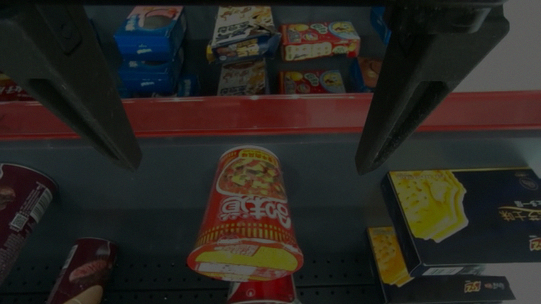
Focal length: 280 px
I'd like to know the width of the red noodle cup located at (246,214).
71 mm
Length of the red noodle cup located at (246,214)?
109 mm
